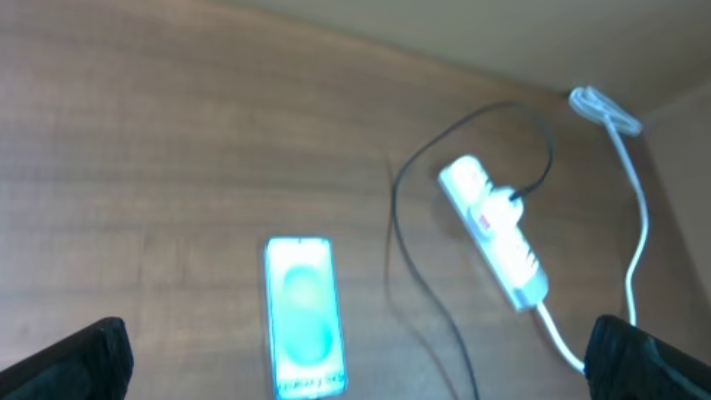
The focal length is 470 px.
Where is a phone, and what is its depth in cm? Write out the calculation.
Position in the image: (304, 312)
Edge pixels: (294, 238), (312, 399)
Span in the image = sqrt((312 - 294)**2 + (399 - 238)**2) = 162 px
Real span ~ 14.9 cm
Distance from the camera = focal length * real span / span in the image = 470 * 14.9 / 162 = 43.2 cm
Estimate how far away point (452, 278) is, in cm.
56.1
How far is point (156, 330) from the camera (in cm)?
38.0
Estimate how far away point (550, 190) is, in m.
0.731
